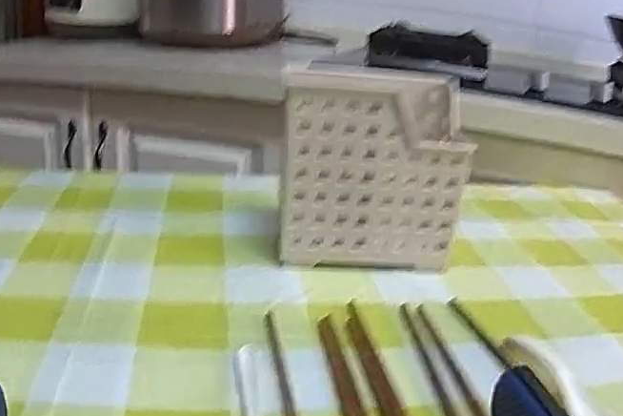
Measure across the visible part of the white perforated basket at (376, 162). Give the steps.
True span ≈ 14.2 cm
Opposite edges: (285, 165), (469, 173)
Apparent span = √((469 - 285)² + (173 - 165)²) = 184 px
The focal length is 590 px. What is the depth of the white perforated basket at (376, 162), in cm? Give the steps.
Distance from the camera = focal length · true span / apparent span = 590 · 14.2 / 184 = 45.5 cm
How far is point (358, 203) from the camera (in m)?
0.443
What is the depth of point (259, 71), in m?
0.853
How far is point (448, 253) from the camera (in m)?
0.456
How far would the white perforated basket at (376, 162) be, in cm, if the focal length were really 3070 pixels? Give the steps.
Distance from the camera = focal length · true span / apparent span = 3070 · 14.2 / 184 = 236.9 cm
